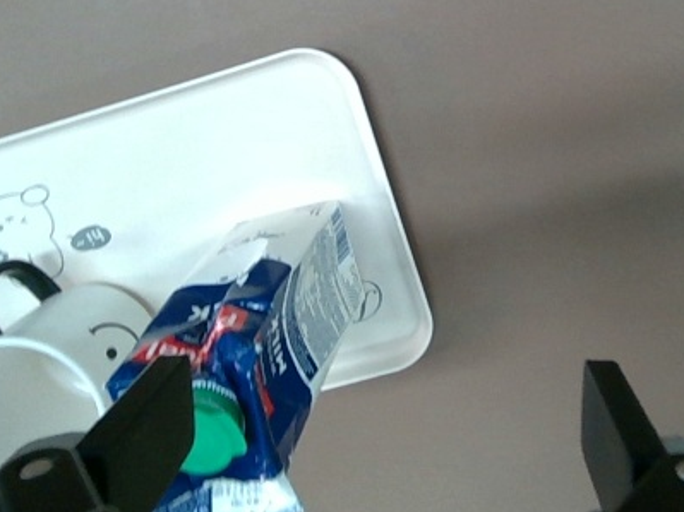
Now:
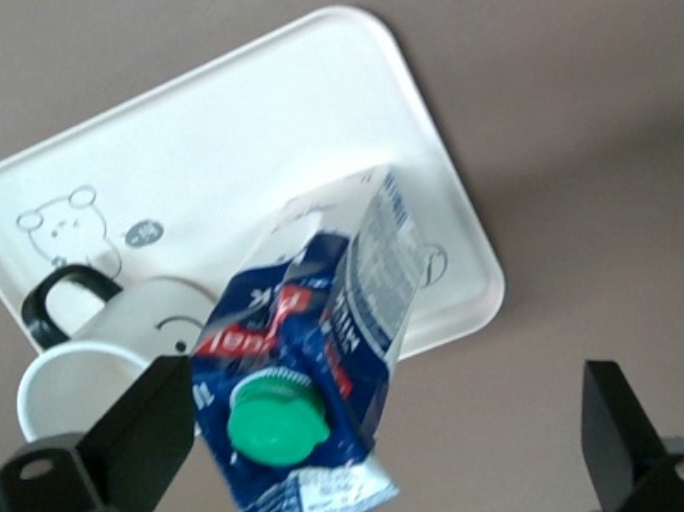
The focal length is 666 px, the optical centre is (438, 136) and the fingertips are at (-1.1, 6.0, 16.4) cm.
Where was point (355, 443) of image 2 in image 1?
[270, 460]
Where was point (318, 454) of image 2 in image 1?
[233, 467]
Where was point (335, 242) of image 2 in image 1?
[278, 269]
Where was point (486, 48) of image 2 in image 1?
[443, 106]
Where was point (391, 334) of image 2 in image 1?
[318, 363]
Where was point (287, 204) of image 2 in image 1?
[235, 227]
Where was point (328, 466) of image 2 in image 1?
[241, 479]
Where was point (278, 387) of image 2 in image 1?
[205, 399]
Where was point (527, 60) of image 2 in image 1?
[480, 122]
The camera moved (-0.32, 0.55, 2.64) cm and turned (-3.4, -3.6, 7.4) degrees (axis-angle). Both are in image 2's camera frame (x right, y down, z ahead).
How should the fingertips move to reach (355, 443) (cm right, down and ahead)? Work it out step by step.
Match in image 1: (270, 460)
Lens distortion: small, but the parallax is too slight for a reliable depth
Depth by eye: about 22.8 cm
Right of the camera = (x - centre x) * depth / focal length = (355 - 438) * 22.8 / 666 = -2.8 cm
Down from the camera = (y - centre y) * depth / focal length = (443 - 136) * 22.8 / 666 = 10.5 cm
From the fingertips = (right, down, depth) - fingertips = (-2.8, 10.5, 22.8) - (-1.1, 6.0, 16.4) = (-1.7, 4.5, 6.4) cm
Would closing now pinch that exact spot? no
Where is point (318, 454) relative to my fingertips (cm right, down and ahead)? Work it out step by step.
Match in image 1: (233, 467)
Lens distortion: small, but the parallax is too slight for a reliable depth
Depth by eye: about 23.0 cm
Right of the camera = (x - centre x) * depth / focal length = (318 - 438) * 23.0 / 666 = -4.1 cm
Down from the camera = (y - centre y) * depth / focal length = (454 - 136) * 23.0 / 666 = 11.0 cm
From the fingertips = (right, down, depth) - fingertips = (-4.1, 11.0, 23.0) - (-1.1, 6.0, 16.4) = (-3.0, 5.0, 6.6) cm
Would closing now pinch that exact spot? no
